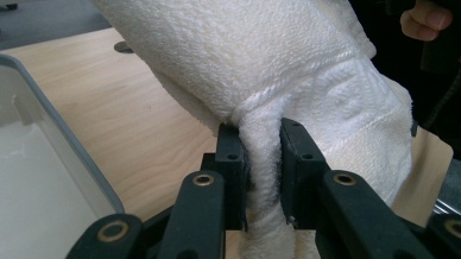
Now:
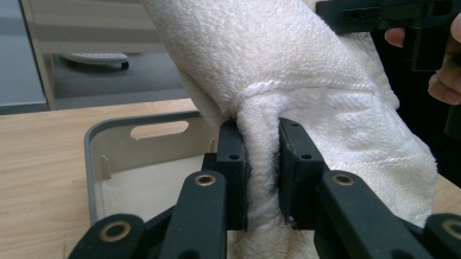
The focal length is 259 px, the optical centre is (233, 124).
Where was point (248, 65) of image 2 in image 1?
moved
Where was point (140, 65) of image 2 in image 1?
[18, 25]
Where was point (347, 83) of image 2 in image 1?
moved
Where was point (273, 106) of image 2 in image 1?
moved
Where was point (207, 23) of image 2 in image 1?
moved
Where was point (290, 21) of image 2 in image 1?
moved
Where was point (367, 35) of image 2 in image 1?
moved
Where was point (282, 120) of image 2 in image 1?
moved
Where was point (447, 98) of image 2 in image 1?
moved
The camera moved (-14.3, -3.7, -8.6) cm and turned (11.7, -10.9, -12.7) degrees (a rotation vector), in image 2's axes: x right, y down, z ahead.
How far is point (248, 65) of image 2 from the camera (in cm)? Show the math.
In image 1: it moved, so can't triangulate
Depth ~ 9.8 cm
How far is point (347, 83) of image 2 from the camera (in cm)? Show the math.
In image 1: it moved, so can't triangulate
Depth ~ 12.3 cm
